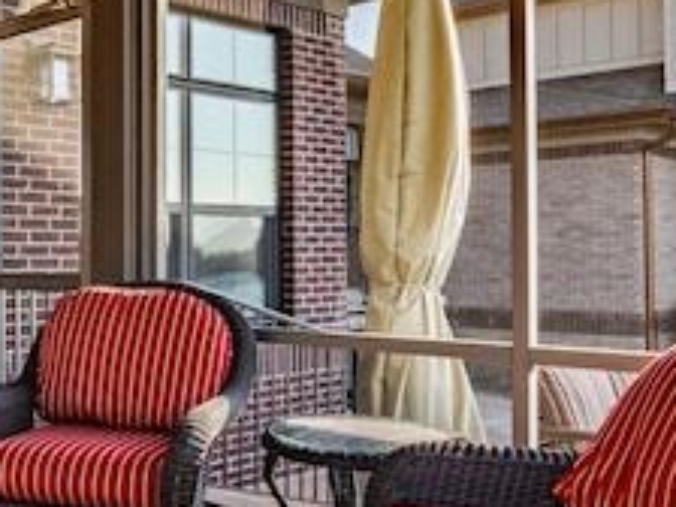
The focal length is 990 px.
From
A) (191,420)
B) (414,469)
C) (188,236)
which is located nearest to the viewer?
(414,469)

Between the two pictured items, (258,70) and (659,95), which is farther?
(258,70)

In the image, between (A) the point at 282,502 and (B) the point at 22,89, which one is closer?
(A) the point at 282,502

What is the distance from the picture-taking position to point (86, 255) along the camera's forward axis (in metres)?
4.04

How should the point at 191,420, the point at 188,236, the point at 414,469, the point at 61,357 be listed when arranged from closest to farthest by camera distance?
the point at 414,469, the point at 191,420, the point at 61,357, the point at 188,236

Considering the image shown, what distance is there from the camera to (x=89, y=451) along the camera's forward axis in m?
2.72

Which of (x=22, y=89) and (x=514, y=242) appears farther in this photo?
(x=22, y=89)

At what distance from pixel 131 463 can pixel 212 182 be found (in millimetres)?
1581

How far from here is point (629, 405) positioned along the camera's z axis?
2262mm

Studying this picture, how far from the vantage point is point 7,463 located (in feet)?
8.87

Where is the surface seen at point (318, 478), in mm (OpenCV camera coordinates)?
(-84, 787, 3562)

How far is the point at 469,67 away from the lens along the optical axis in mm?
3252

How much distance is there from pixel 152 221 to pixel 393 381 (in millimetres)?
1173

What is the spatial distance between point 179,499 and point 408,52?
5.41ft

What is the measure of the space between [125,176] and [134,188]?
0.06 meters

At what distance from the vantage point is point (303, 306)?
12.0ft

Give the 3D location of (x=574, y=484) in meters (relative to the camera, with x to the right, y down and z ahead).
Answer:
(0.47, 0.48, 2.23)

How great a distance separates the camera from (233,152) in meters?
4.01

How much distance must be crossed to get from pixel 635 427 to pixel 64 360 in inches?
70.8

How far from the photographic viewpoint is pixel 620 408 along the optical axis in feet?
7.47

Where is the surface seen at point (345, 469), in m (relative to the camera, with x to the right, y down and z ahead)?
(0.01, 0.61, 2.88)

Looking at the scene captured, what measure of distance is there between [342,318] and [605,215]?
2.98ft

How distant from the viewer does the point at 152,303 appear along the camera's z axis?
328cm
